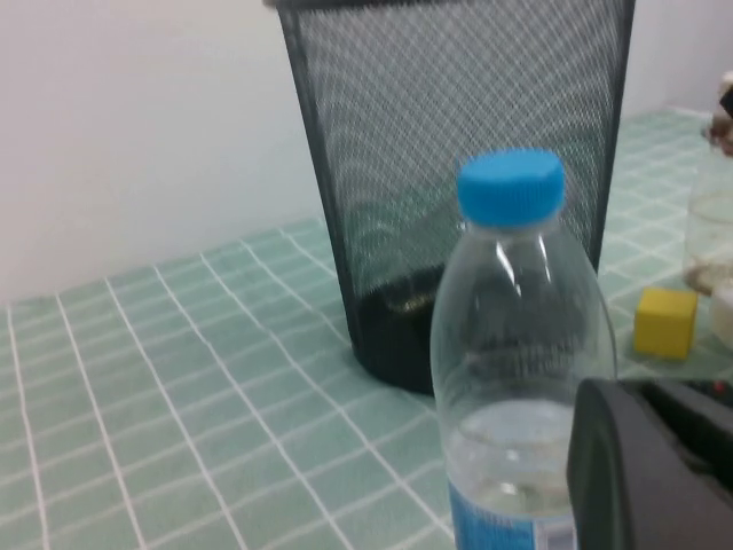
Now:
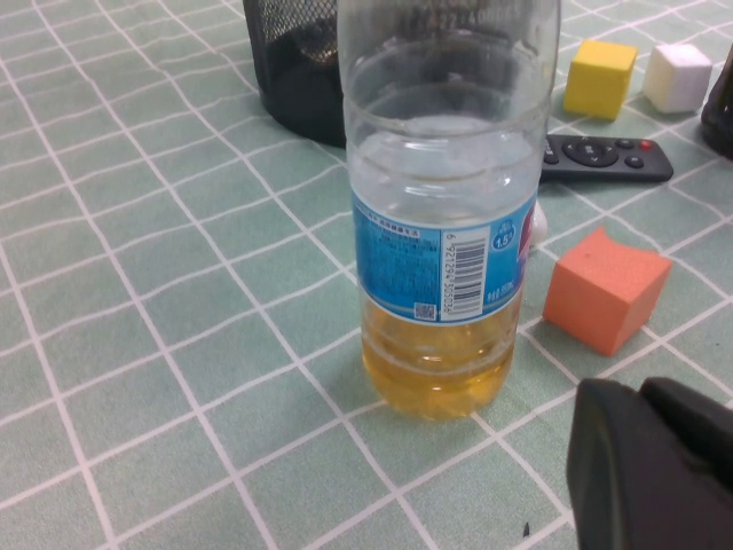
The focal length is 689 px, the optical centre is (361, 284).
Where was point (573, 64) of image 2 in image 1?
[637, 313]
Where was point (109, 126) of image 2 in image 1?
[223, 384]
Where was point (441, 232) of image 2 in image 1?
[532, 523]
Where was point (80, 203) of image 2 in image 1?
[199, 461]
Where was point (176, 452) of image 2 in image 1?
out of view
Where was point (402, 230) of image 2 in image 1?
[496, 520]
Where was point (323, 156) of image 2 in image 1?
[412, 404]
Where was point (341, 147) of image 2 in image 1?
[428, 396]
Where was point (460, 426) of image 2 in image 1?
out of view
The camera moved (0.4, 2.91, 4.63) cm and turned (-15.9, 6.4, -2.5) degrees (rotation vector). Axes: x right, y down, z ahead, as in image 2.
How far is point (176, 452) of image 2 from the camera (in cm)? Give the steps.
Same point in image 1: out of view, so can't triangulate
Estimated depth ≈ 27.4 cm
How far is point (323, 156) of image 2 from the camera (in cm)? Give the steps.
Same point in image 1: (412, 404)
Lens distortion: small
Without the rotation = (412, 404) rotated by (15.9, -6.4, 2.5) degrees = (333, 212)
Shift in y = 212 - 156 = 56 px
Pixels from centre = 212 - 284 = -72 px
Depth = (focal length × move down - pixels from centre × move ahead) / shift = (689 × 2.91 - (-72) × 4.63) / 56 = (2004.99 - (-333.36)) / 56 = 2338.35 / 56 = 41.8 cm
